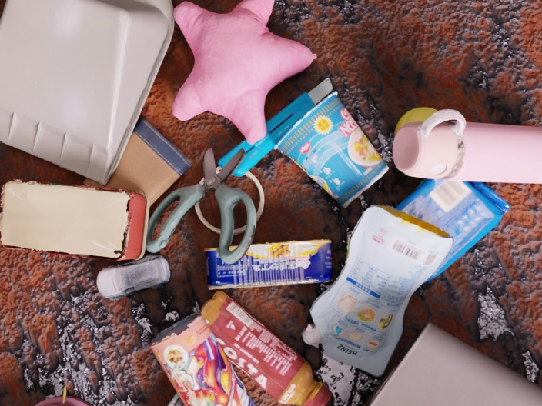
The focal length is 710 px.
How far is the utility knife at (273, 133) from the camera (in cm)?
86.9
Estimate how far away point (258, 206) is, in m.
0.86
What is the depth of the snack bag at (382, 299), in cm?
78.6
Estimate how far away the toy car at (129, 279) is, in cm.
85.6
